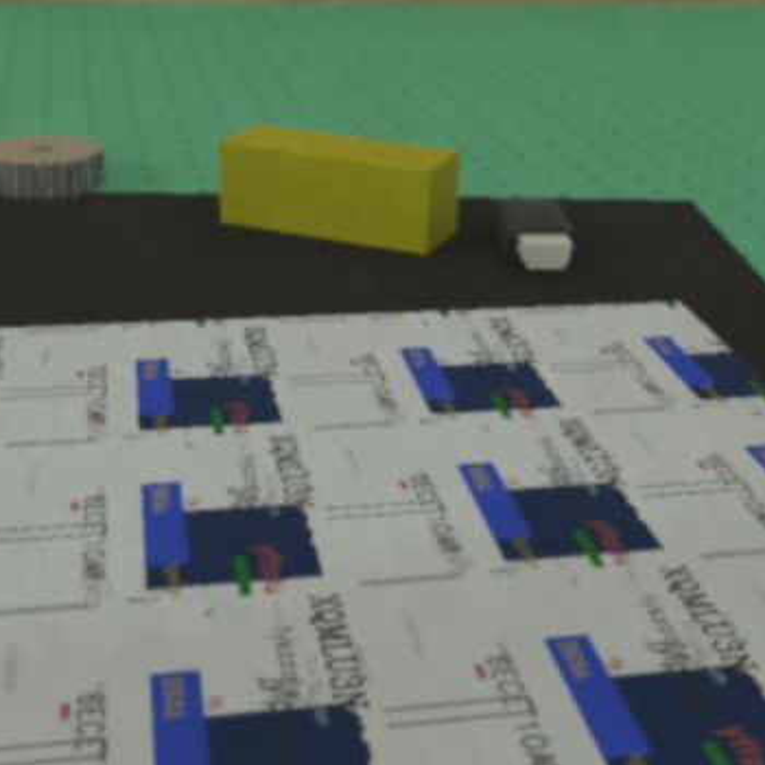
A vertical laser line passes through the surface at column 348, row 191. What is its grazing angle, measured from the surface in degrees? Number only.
0
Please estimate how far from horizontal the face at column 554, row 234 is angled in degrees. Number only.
11
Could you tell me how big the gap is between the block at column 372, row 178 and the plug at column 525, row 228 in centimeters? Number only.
1.2
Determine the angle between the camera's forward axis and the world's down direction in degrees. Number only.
66
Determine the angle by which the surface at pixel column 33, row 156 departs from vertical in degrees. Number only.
88
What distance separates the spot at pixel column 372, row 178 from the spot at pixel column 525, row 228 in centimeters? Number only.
5.1
